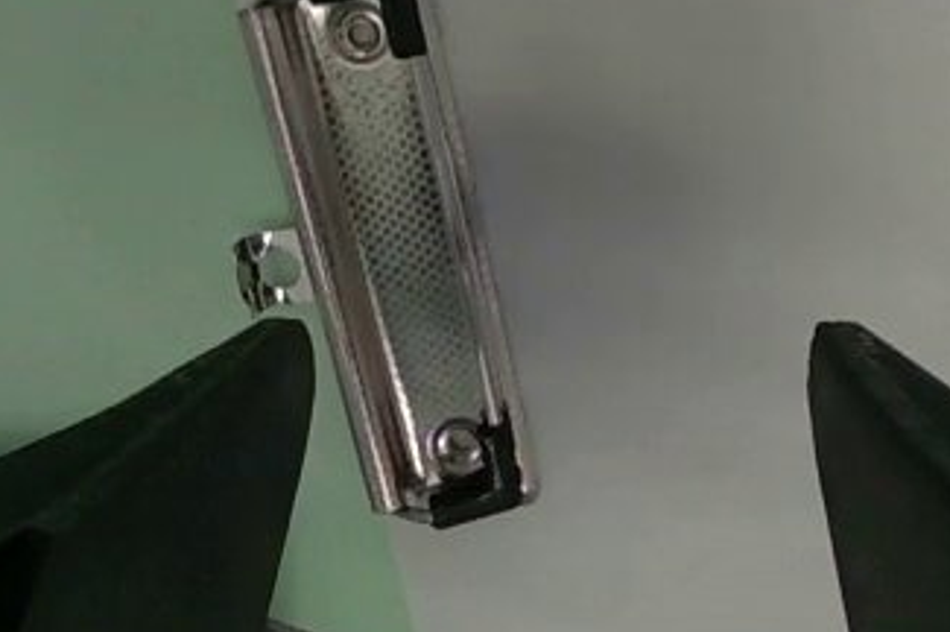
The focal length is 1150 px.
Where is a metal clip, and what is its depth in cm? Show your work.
Pixel: (384, 226)
Opposite edges: (301, 262), (477, 218)
Size in the image = √((477 - 301)² + (262 - 218)²) = 181 px
Real size ≈ 3.0 cm
Distance from the camera = focal length · real size / size in the image = 1150 · 3.0 / 181 = 19.1 cm
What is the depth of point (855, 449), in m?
0.120
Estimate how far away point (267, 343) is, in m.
0.129
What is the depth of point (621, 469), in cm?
20.0
